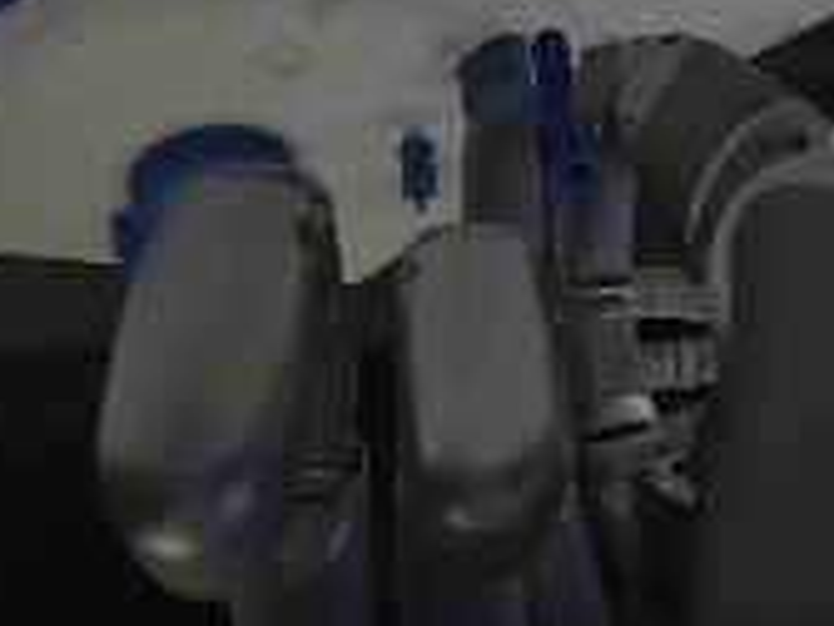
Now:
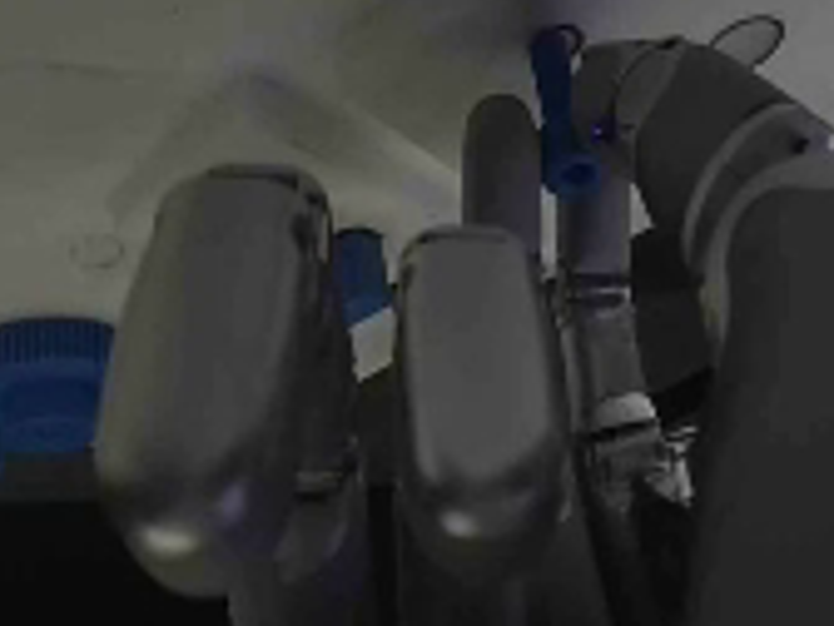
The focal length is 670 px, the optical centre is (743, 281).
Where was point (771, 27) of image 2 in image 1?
out of view
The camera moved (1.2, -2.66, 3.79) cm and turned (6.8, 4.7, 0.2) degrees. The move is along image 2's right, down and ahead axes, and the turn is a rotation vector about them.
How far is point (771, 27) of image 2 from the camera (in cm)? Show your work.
Match in image 1: out of view, so can't triangulate
Depth ~ 16.6 cm
